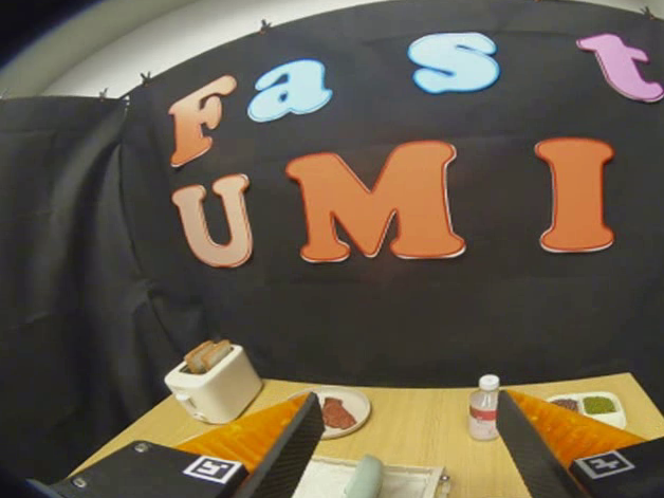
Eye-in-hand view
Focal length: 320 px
(1) Could you please tell me what is sticking out of the black toaster?
Solution: Bread, but the toaster is white.
(2) Give me the depth of the light wooden table located at <416, 429>. Give it in mm.
Solution: 585 mm.
(3) Could you please tell me whether the gripper is open or closed? Kindly reply as JSON with the key "gripper_state".
Solution: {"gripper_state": "open"}
(4) Would you please describe the whole scene in two or three sentences?
Solution: A light wooden table stands in front of a black cloth backdrop decorated with large colourful letters. On the table are a white toaster with bread, a plate of reddish-brown food, a small bottle and a white dish holding green and dark contents. Two orange and black gripper fingers reach in from the bottom of the view.
Status: active mode M_103, battery level 76%.
(5) Could you please tell me which mode the status message says is active?
Solution: The active mode is M_103.
(6) Estimate the true distance between the spot at <603, 211> and the big black cloth wall located at <453, 308>. Give it in mm.
Solution: 417 mm.
(7) Please tell me the depth of the spot at <619, 173> as seen from the camera. Give it in mm.
Solution: 478 mm.
